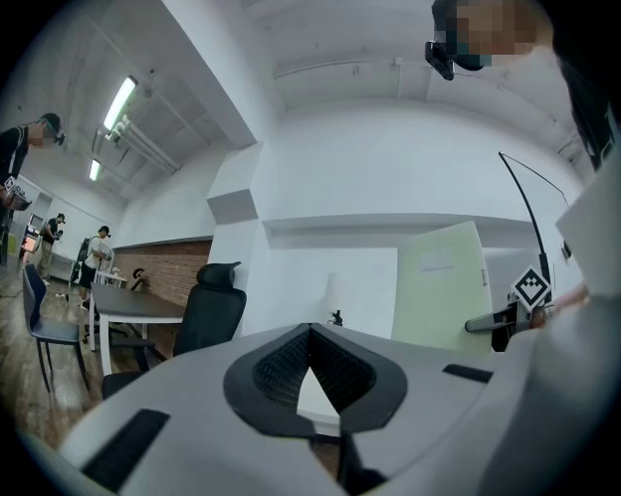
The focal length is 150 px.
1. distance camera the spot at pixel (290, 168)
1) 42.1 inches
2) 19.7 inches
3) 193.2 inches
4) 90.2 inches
1) 42.1 inches
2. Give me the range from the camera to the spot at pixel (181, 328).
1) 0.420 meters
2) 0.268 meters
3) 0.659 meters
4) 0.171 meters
3) 0.659 meters
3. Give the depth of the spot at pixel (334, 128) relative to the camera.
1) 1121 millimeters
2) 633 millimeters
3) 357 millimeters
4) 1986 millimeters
1) 1121 millimeters
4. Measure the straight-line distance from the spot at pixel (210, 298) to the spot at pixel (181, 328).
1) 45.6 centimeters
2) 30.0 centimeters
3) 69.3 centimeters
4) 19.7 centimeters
2) 30.0 centimeters
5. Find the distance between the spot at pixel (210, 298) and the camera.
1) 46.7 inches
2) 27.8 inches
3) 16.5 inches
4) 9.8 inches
2) 27.8 inches
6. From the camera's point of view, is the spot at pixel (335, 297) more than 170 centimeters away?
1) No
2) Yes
1) No
